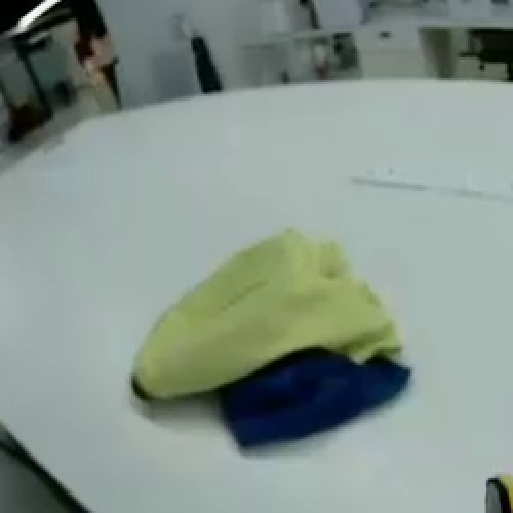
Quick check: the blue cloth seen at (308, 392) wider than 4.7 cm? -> yes
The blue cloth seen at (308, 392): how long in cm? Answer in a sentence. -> The estimate for the length of the blue cloth seen at (308, 392) is 15.4 cm.
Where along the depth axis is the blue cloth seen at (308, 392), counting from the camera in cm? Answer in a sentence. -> Relative to the camera, the blue cloth seen at (308, 392) sits at a depth of 33.3 cm.
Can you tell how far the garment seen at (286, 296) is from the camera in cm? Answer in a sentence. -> The garment seen at (286, 296) lies at roughly 36.5 cm from the camera.
